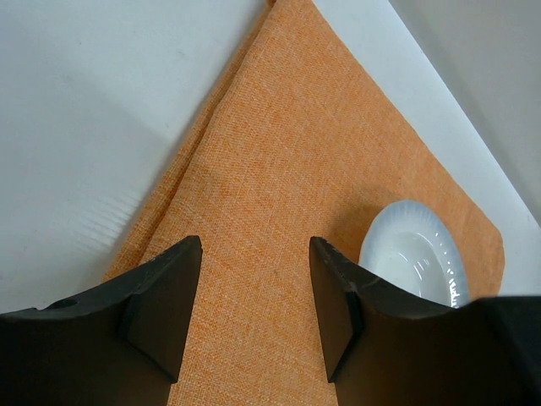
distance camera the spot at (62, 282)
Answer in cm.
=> 15.8
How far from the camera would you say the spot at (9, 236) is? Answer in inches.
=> 5.8
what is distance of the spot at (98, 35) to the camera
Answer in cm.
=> 18.7
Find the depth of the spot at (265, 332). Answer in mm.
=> 220
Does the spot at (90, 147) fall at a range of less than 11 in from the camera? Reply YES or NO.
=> YES
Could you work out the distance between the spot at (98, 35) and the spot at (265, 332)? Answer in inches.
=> 8.2
